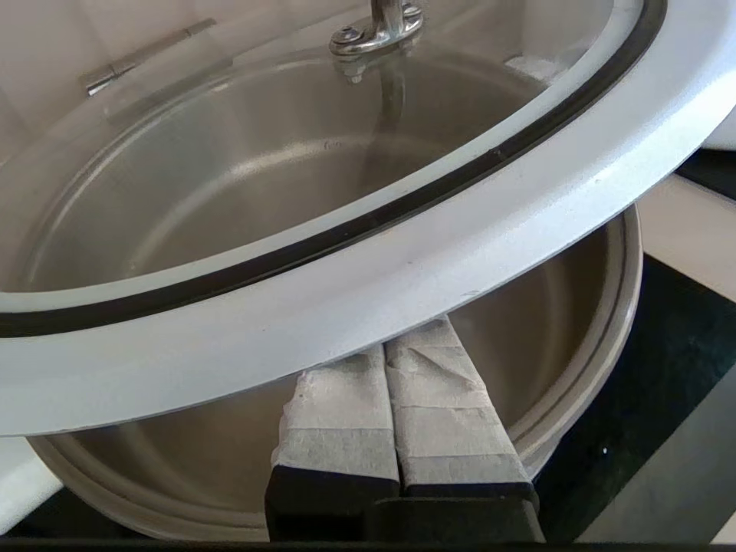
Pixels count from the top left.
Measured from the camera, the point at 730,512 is 257 millimeters away.
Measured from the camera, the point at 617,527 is 257 millimeters away.
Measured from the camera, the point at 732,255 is 354 millimeters away.
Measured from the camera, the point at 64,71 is 349 millimeters away.
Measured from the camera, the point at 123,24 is 356 millimeters away.
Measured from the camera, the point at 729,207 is 381 millimeters away.
